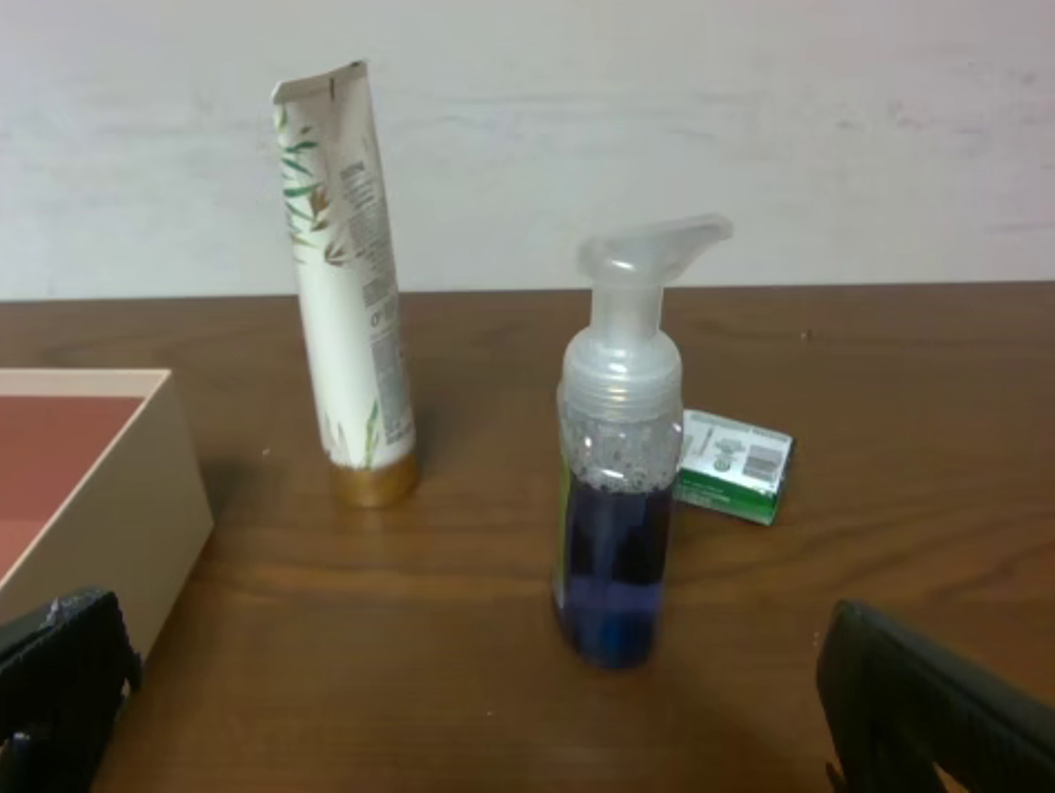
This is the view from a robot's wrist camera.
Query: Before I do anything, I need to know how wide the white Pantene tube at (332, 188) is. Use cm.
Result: Something like 4.6 centimeters.
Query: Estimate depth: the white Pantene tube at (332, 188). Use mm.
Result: It's roughly 295 millimeters from the lens.
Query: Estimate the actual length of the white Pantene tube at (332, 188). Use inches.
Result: I'd say 8.1 inches.
